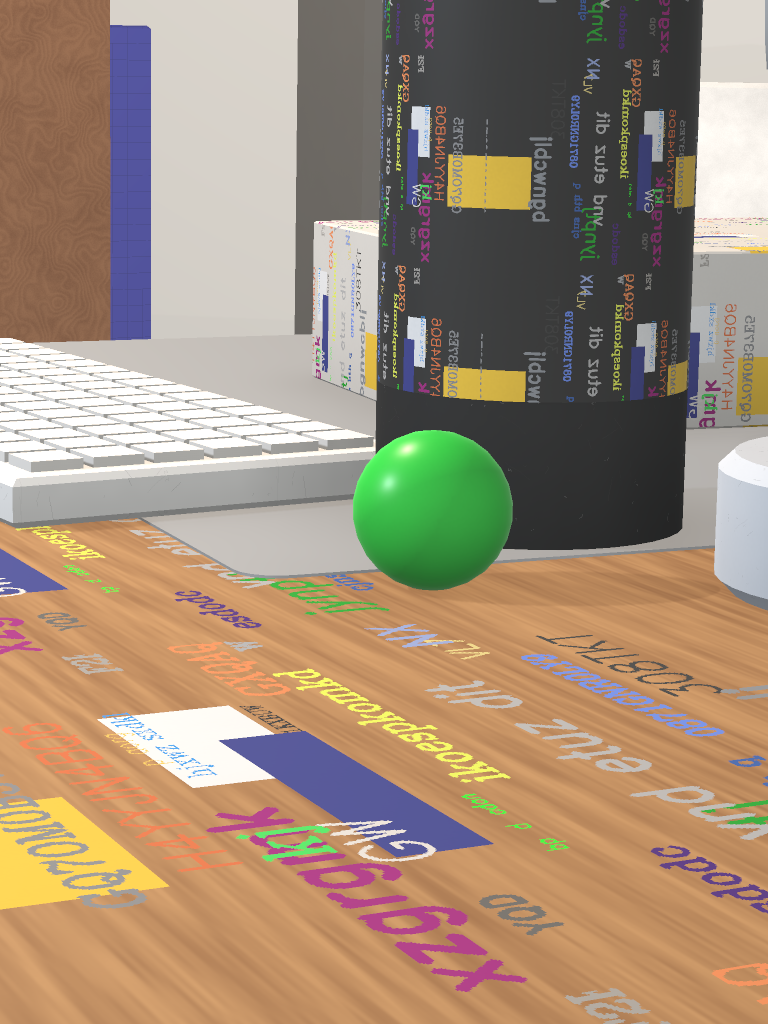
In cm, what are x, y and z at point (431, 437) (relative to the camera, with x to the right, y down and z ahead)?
(1.2, -1.8, 62.4)

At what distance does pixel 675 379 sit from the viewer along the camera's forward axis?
69.8 cm

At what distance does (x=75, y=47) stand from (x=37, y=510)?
2218mm

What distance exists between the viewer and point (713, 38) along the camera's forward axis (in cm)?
412.3

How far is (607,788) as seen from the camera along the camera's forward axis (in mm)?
467

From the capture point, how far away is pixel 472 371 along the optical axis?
26.75 inches

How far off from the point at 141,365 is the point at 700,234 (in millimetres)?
241

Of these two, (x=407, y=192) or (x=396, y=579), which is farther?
(x=407, y=192)

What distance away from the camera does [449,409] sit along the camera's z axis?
0.685 metres

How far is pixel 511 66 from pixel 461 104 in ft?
0.056

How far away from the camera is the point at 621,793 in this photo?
0.464 m

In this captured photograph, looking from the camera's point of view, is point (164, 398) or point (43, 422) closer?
point (43, 422)

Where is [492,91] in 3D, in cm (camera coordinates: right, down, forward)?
(2.8, -11.0, 66.5)

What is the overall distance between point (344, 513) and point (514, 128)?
0.130m

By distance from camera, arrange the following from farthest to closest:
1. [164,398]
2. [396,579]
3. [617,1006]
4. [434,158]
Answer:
[164,398] → [434,158] → [396,579] → [617,1006]

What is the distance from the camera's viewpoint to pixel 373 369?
96.3cm

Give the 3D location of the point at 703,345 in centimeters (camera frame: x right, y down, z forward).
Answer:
(11.3, -5.9, 90.2)

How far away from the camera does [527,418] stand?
0.678m

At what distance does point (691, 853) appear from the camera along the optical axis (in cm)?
43.0

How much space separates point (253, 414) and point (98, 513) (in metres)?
0.108

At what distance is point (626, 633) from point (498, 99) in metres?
0.157

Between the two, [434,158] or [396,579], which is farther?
[434,158]

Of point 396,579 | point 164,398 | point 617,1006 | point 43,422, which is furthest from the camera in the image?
point 164,398
